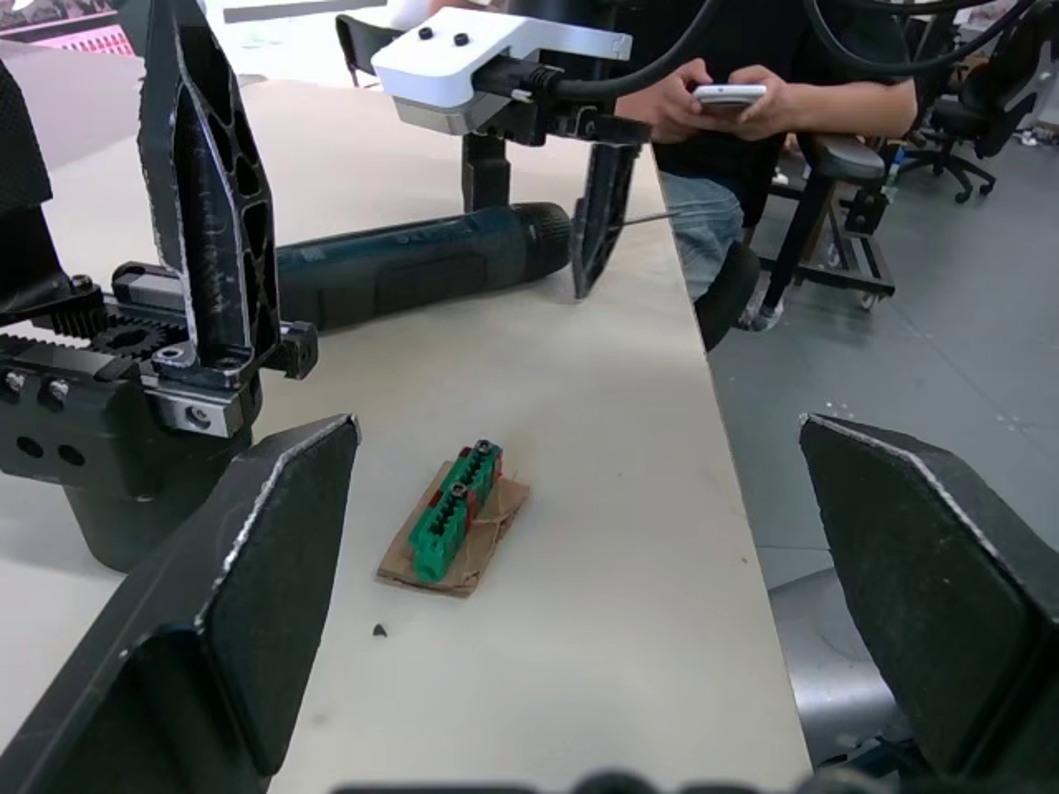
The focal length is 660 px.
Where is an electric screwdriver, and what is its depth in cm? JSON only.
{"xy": [348, 280], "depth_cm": 27.7}
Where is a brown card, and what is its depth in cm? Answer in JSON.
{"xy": [508, 495], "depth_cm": 21.4}
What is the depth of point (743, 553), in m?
0.21
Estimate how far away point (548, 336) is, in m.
0.30
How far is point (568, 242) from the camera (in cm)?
33.3
